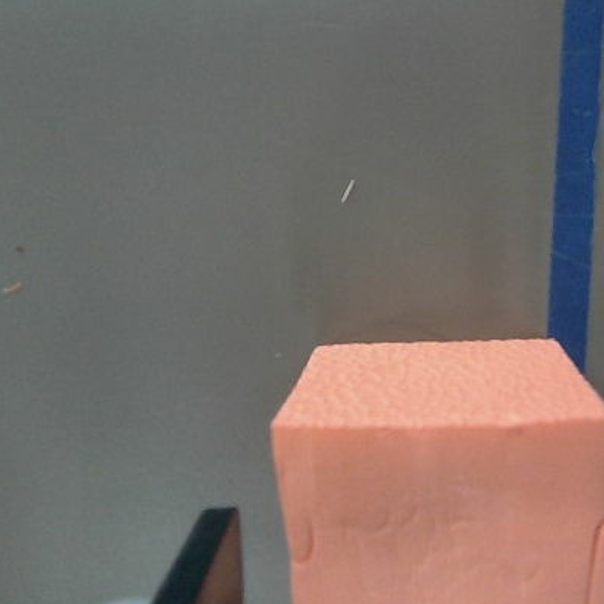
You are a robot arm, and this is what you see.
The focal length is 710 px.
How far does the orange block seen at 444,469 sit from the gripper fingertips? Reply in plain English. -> Straight-line range from the fingertips to the orange block seen at 444,469: 4.6 cm.
